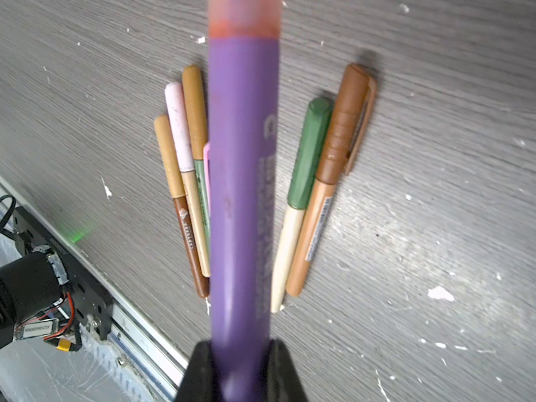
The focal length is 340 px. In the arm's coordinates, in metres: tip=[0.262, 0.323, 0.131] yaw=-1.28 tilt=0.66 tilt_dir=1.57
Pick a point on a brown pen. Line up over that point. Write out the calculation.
Brown pen: at (357, 89)
Spot straight below the gripper: (375, 212)
Gap right in the image ~ -0.012 m
Gap up in the image ~ 0.062 m
Image right, in the arm's axes = (cos(yaw), sin(yaw)) = (cos(-1.28), sin(-1.28)) = (0.287, -0.958)
Image up, in the arm's axes = (-sin(yaw), cos(yaw)) = (0.958, 0.287)
Move = gap right * image right + gap up * image up = -0.012 * (0.287, -0.958) + 0.062 * (0.958, 0.287) = (0.056, 0.029) m
Goal = tip + move = (0.262, 0.323) + (0.056, 0.029) = (0.318, 0.352) m
Distance to move = sqrt(0.056**2 + 0.029**2) = 0.063 m
Already lined up (within 0.02 m)? 0.063 >= 0.02, so no
